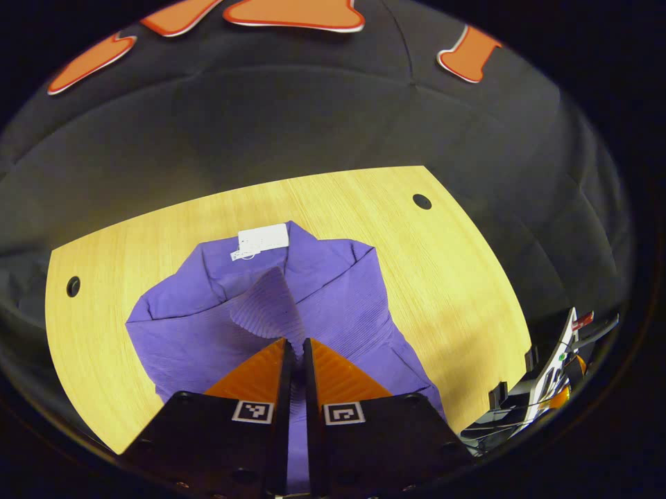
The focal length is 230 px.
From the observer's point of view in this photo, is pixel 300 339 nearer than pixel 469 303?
Yes

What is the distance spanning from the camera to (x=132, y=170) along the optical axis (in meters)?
0.247

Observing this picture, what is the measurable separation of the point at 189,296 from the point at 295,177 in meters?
0.384

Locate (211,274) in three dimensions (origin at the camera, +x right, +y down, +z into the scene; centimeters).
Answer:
(-20.9, 5.0, 34.3)

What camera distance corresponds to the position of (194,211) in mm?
411

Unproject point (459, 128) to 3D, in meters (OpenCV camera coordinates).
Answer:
(0.358, -0.365, 0.442)

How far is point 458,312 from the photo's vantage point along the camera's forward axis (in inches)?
15.89

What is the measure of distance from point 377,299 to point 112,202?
1.893 ft

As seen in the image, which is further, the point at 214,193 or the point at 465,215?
the point at 465,215

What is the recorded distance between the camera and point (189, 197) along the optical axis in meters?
0.409

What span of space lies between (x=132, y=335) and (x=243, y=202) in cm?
39.0

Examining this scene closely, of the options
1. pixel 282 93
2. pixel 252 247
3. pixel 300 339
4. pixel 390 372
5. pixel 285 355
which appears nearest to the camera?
pixel 285 355

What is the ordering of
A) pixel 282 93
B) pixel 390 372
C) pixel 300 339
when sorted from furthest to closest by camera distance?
1. pixel 390 372
2. pixel 282 93
3. pixel 300 339

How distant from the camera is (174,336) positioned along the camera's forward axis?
0.866 feet

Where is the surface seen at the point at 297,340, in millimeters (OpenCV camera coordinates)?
(-22, 71, 140)

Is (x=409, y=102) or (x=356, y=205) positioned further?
(x=356, y=205)

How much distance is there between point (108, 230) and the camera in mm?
332

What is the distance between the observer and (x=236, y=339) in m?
0.280

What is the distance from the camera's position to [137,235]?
1.141 feet

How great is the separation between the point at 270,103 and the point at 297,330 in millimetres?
352

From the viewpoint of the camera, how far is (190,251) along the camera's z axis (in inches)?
14.30

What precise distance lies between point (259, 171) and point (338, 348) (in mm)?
418

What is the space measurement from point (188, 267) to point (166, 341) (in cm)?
15.7
